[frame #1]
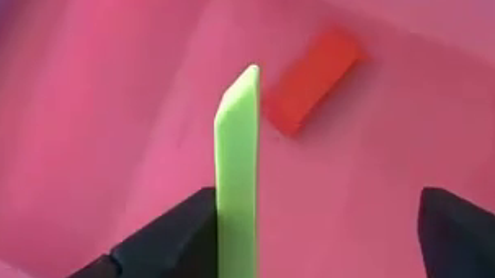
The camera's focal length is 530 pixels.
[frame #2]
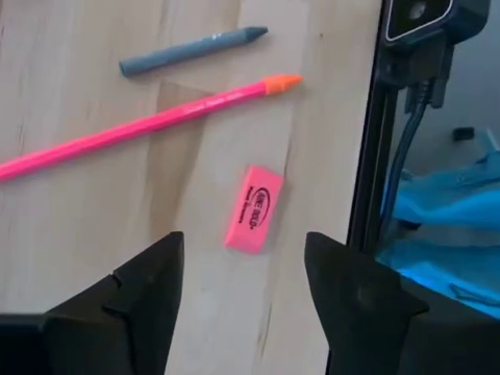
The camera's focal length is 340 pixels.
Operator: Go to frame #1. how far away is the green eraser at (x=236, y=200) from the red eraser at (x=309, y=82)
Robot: Straight line: 138 millimetres.
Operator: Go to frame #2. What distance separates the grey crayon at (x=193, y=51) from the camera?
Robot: Roughly 190 millimetres.
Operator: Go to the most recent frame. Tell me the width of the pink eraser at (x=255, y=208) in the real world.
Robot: About 23 millimetres.
